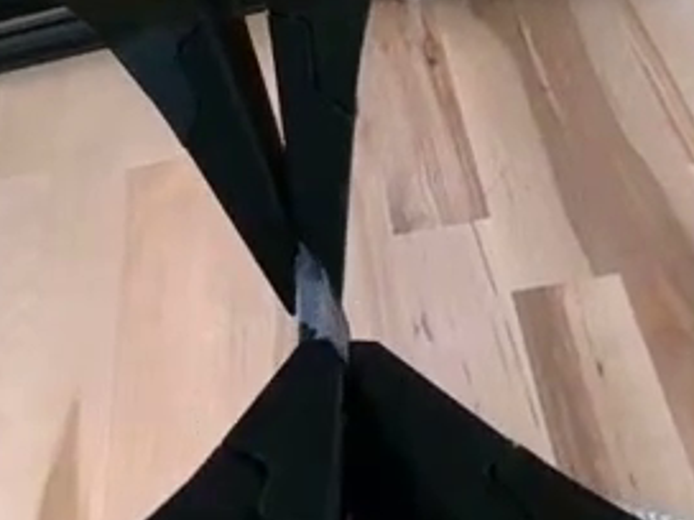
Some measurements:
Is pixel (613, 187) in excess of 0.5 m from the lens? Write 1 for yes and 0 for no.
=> 0
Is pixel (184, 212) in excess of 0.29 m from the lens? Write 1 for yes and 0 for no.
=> 1
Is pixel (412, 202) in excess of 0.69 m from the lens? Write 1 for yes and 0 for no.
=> 0
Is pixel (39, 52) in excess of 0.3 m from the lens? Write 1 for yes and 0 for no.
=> 1
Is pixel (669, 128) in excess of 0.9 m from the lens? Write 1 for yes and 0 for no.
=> 0
